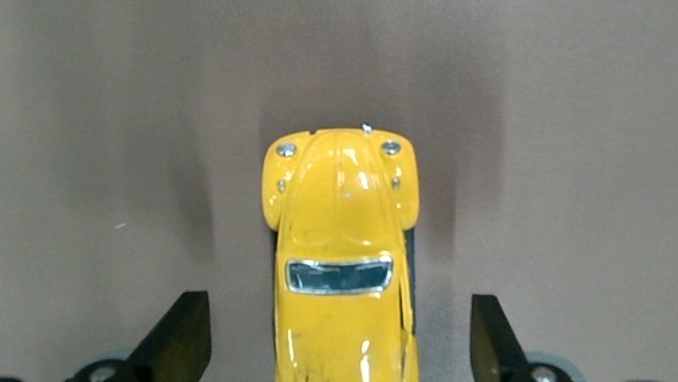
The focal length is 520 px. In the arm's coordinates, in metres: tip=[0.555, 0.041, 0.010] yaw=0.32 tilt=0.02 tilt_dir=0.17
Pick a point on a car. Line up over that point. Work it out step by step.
Car: at (342, 308)
Going straight down, the gripper lands at: (344, 311)
Gap right in the picture ≈ 0.001 m
Gap up in the picture ≈ 0.011 m
Picture right, in the arm's axes = (cos(yaw), sin(yaw)) = (cos(0.32), sin(0.32)) = (0.949, 0.315)
Picture up, in the arm's axes = (-sin(yaw), cos(yaw)) = (-0.315, 0.949)
Move = gap right × picture right + gap up × picture up = 0.001 × (0.949, 0.315) + 0.011 × (-0.315, 0.949) = (-0.003, 0.011) m
Target = tip + move = (0.555, 0.041) + (-0.003, 0.011) = (0.552, 0.052) m
Distance to move = √((-0.003)² + 0.011²) = 0.011 m
Lined up before the move (within 0.02 m)? 0.011 < 0.02, so yes
